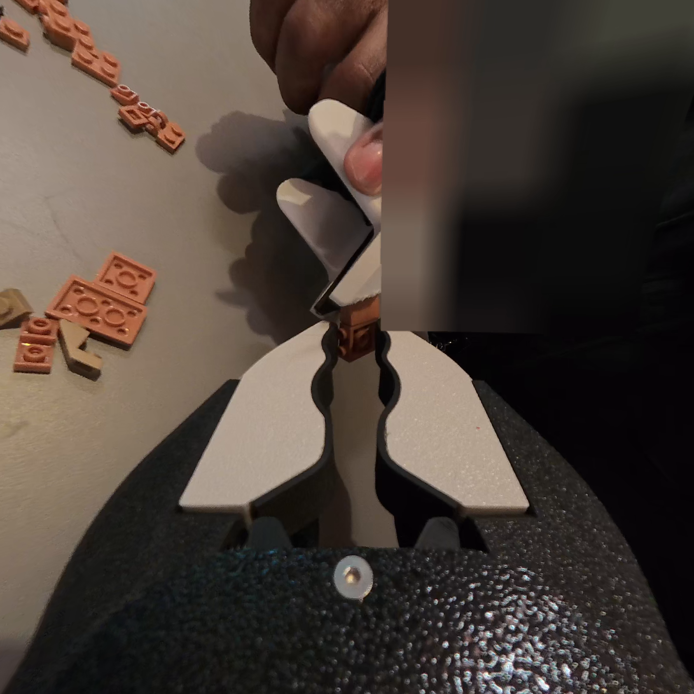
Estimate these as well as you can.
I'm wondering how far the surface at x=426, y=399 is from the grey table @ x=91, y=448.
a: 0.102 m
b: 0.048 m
a
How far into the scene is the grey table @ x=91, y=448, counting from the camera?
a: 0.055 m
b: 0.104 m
b
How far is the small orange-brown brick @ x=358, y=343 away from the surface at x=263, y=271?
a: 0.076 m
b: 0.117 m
a
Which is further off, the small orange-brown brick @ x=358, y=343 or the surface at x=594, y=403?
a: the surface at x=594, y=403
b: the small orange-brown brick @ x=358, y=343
a
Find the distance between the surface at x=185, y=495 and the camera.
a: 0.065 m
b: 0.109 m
a
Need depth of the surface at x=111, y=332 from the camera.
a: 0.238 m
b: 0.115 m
b
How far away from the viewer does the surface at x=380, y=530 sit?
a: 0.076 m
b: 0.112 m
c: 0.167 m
c
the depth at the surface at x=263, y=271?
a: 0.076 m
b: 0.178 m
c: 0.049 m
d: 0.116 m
b
